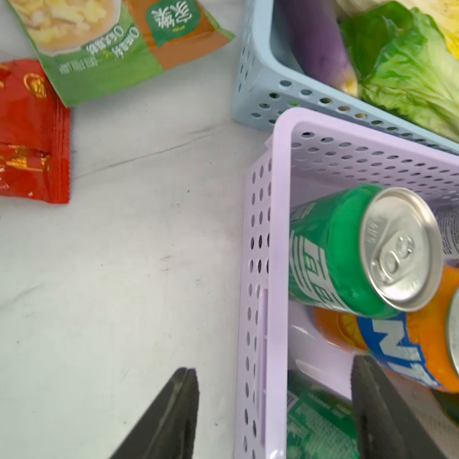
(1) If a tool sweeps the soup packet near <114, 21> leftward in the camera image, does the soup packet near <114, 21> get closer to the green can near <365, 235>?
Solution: no
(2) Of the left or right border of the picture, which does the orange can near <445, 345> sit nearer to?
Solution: right
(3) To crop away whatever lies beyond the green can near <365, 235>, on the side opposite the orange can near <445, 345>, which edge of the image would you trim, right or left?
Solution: left
